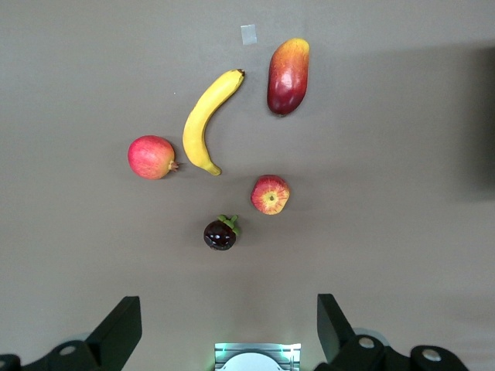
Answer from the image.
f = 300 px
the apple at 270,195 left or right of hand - Right
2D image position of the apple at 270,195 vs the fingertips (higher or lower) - Higher
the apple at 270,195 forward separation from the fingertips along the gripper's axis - 36 cm
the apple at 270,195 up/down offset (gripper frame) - Up 2 cm
